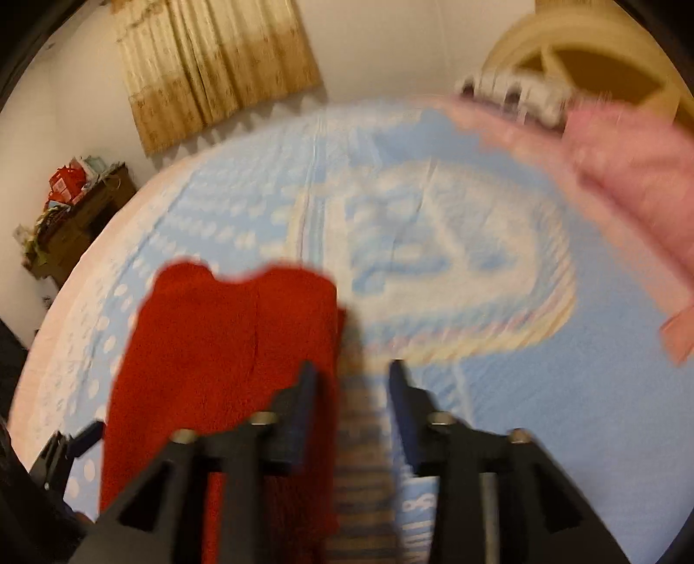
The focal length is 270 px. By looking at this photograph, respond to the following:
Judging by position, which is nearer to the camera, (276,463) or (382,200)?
(276,463)

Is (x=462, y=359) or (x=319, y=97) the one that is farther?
(x=319, y=97)

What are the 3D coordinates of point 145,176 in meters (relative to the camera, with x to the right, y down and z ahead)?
(-1.848, -1.110, 1.695)

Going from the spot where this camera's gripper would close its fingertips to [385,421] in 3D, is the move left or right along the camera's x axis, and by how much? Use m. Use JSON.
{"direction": "right", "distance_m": 0.022}

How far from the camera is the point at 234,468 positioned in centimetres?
5.5

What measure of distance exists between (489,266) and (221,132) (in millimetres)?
2188

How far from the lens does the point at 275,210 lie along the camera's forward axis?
352 millimetres

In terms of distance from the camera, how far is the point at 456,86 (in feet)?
2.56

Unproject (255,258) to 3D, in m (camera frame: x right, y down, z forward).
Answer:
(-0.105, -0.045, 0.285)

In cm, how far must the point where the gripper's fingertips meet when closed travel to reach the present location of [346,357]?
6.2

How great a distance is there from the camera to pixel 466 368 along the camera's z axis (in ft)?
0.53

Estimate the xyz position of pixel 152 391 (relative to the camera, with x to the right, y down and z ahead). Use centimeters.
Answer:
(-13.7, 6.5, 14.0)

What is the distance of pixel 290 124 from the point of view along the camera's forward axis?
85.2 cm

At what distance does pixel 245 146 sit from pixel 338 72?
4.283ft

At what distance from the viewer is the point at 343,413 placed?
0.16 metres

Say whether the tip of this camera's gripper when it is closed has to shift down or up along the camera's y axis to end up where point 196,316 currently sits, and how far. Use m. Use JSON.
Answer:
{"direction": "up", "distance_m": 0.023}

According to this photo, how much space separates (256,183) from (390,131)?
323 millimetres

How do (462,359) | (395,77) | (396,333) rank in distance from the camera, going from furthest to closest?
(395,77) → (396,333) → (462,359)

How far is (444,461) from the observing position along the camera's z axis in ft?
0.20

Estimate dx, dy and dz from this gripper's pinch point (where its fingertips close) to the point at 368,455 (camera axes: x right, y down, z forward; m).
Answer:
(0.011, 0.058, 0.011)

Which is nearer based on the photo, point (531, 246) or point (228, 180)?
point (531, 246)

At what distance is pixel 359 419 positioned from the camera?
0.16 m

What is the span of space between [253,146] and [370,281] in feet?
2.41

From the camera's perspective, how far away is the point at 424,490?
0.12 m

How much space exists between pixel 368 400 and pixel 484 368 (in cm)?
8.1

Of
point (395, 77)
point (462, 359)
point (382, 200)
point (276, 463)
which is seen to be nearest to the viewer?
point (276, 463)

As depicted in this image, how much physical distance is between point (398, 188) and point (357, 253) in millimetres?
139
